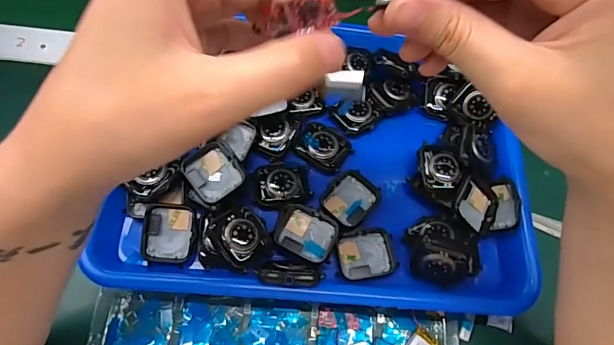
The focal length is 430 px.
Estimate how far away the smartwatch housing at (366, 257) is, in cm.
32.3
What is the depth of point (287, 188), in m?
0.334
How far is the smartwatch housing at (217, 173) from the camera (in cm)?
31.9
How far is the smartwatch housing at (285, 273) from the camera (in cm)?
29.9
